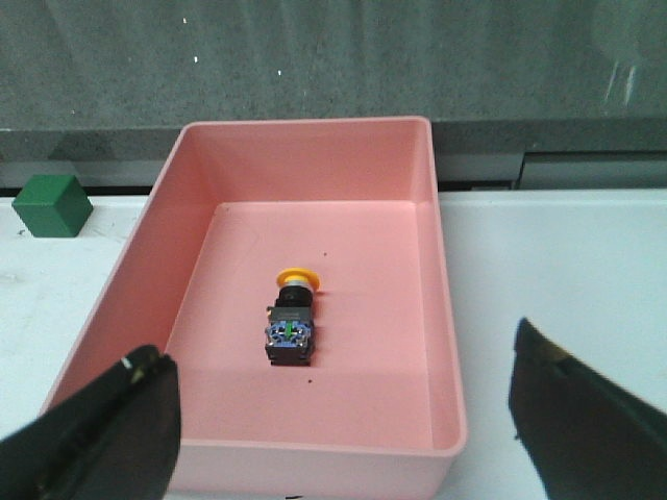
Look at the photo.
[request] To line up with the gripper, should the button at column 292, row 318 travel right or left across the picture?
[reply] Right.
[request] Getting the button at column 292, row 318 to the pink bin at column 441, row 311 means moving it which way on screen, right or left?
[reply] Right.
